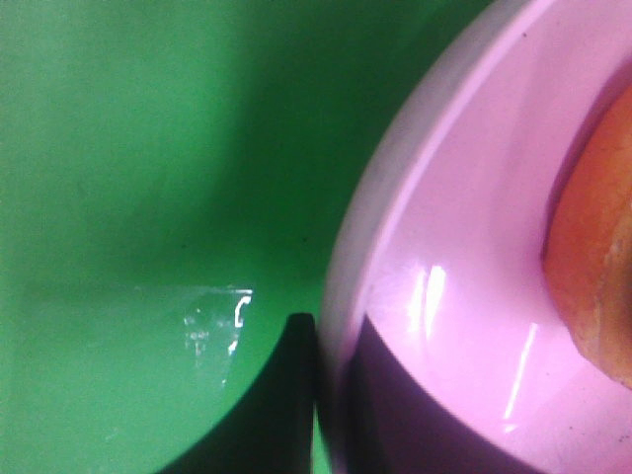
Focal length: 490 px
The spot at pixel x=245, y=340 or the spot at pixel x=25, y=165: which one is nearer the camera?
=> The spot at pixel x=25, y=165
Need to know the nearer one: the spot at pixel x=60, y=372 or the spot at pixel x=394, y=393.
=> The spot at pixel x=394, y=393
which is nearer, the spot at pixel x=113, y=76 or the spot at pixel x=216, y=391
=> The spot at pixel x=113, y=76
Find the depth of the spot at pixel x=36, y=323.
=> 5.2 in
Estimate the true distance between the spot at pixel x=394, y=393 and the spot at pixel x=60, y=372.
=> 4.0 in
